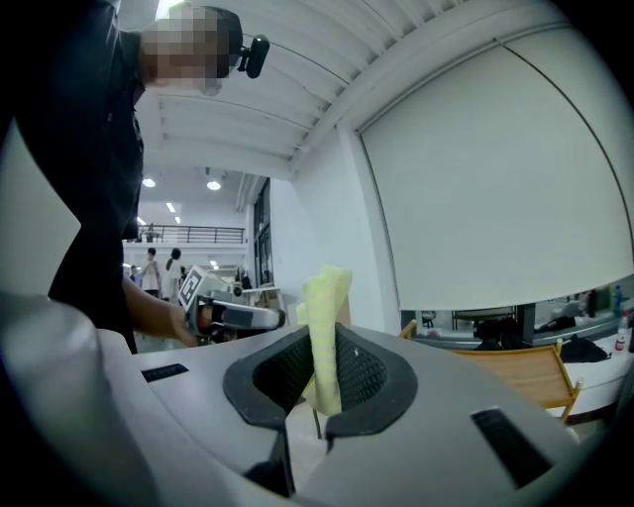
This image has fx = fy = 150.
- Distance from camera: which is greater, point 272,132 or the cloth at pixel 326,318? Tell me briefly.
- Point 272,132 lies farther out.
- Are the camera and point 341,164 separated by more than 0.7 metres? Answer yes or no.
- yes
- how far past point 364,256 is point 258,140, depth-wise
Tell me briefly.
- by 0.50 metres
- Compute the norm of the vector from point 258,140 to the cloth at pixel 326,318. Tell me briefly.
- About 2.33 metres.
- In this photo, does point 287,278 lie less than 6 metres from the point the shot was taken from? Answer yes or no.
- yes
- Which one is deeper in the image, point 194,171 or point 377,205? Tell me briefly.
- Point 194,171 is the farther one.
